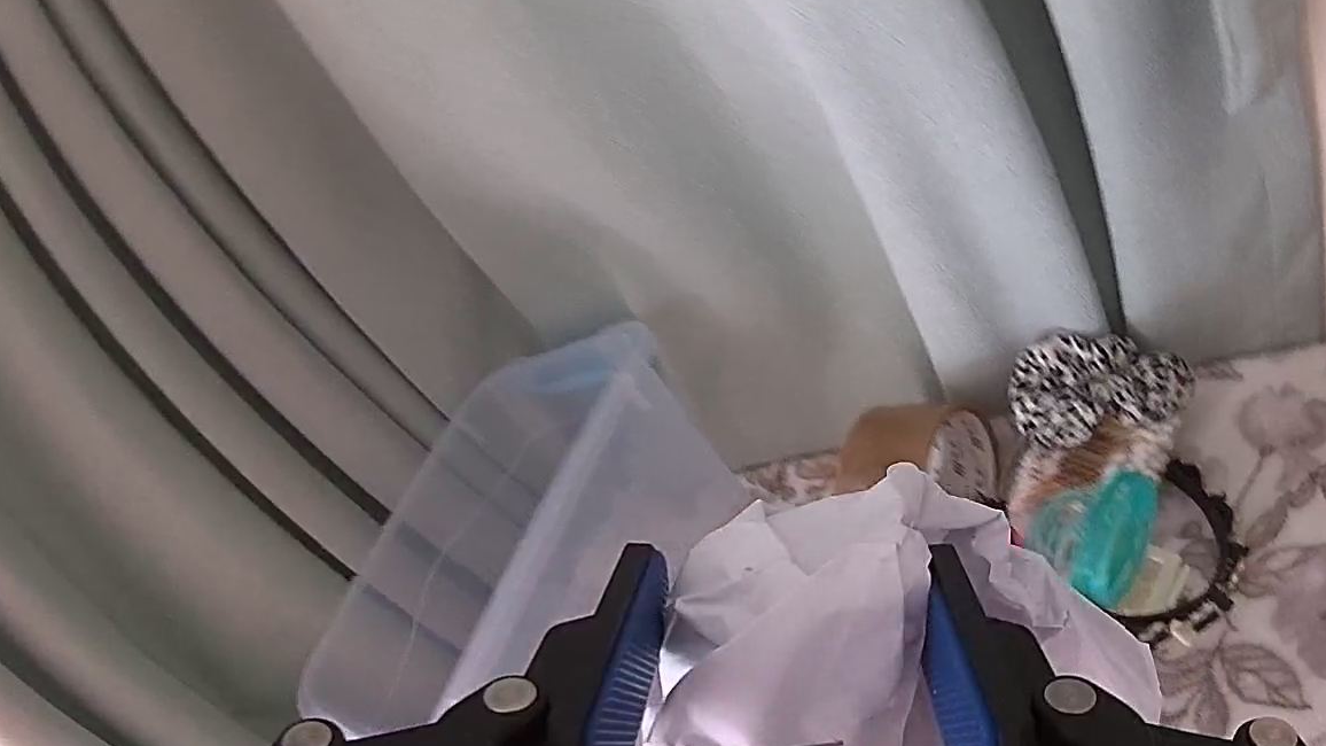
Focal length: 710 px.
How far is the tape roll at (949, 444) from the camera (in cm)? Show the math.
True size: about 8.4 cm
Edge pixels: (842, 446), (996, 455)
Size in pixels = sqrt((996 - 842)^2 + (455 - 446)^2) = 154 px
Depth = focal length * true size / size in pixels = 710 * 8.4 / 154 = 38.7 cm
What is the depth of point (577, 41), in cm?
30.7
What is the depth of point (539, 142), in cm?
35.5
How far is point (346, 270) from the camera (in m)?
0.436
